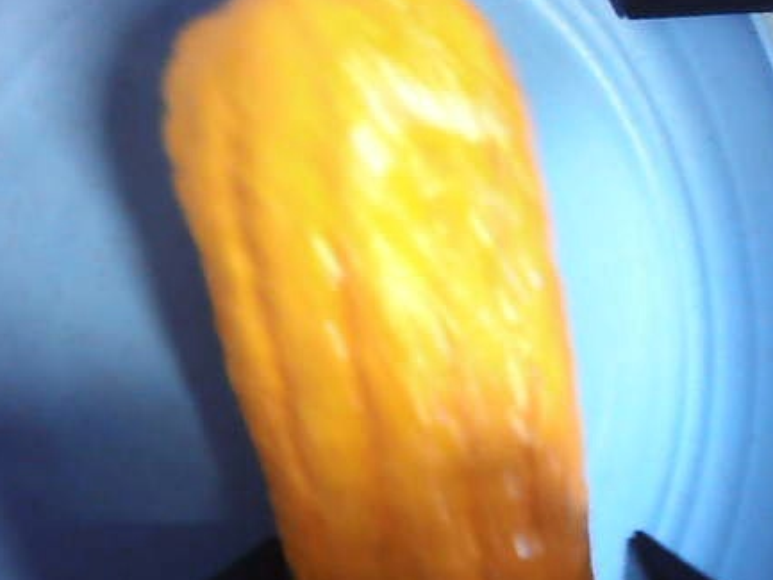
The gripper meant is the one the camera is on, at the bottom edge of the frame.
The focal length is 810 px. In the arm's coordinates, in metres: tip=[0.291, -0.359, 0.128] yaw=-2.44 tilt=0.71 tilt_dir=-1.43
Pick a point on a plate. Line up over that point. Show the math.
Plate: pixel (72, 473)
Spot straight below the gripper: (466, 558)
Offset right in the image ≈ -0.056 m
Offset up in the image ≈ 0.013 m
Image right, in the arm's axes = (cos(yaw), sin(yaw)) = (cos(-2.44), sin(-2.44)) = (-0.764, -0.645)
Image up, in the arm's axes = (-sin(yaw), cos(yaw)) = (0.645, -0.764)
Move = offset right * image right + offset up * image up = -0.056 * (-0.764, -0.645) + 0.013 * (0.645, -0.764) = (0.051, 0.026) m
Goal = tip + move = (0.291, -0.359) + (0.051, 0.026) = (0.342, -0.333) m
Distance to move = sqrt(0.051^2 + 0.026^2) = 0.057 m
Lined up before the move (within 0.02 m)? 0.057 >= 0.02, so no
